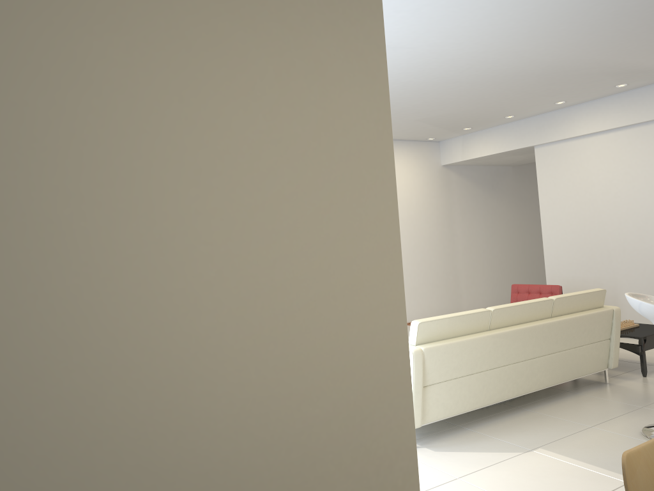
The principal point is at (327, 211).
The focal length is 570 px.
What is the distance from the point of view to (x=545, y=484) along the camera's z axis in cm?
341

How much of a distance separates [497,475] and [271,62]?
3.03 m

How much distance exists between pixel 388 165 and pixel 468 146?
7844 mm

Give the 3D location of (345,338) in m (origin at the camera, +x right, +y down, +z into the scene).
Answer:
(0.06, 0.43, 1.95)

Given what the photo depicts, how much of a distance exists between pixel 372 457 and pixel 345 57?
142 cm

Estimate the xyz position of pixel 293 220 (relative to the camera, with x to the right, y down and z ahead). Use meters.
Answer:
(-0.11, 0.03, 1.88)

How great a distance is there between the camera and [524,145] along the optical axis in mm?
8605

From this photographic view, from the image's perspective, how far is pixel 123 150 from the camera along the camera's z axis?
5.28ft

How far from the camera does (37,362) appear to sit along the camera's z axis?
4.77 ft

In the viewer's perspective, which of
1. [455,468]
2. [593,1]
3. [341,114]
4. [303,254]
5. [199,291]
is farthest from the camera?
[593,1]

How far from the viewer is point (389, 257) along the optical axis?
2.08 metres

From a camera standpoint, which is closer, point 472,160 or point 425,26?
point 425,26

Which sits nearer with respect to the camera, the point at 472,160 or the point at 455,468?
the point at 455,468

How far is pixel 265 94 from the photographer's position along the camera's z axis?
1.86m

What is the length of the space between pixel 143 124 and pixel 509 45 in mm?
4272

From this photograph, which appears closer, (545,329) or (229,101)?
(229,101)

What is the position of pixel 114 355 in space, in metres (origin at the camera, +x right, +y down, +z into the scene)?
(-0.58, 0.39, 1.55)

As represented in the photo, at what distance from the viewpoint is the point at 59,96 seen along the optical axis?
1.53 m

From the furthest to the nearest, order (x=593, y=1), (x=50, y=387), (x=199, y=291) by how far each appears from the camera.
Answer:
(x=593, y=1) → (x=199, y=291) → (x=50, y=387)

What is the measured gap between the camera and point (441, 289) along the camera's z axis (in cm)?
992

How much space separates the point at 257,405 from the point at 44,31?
124 cm

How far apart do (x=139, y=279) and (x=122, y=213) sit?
192 millimetres

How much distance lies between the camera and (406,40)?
4776 millimetres
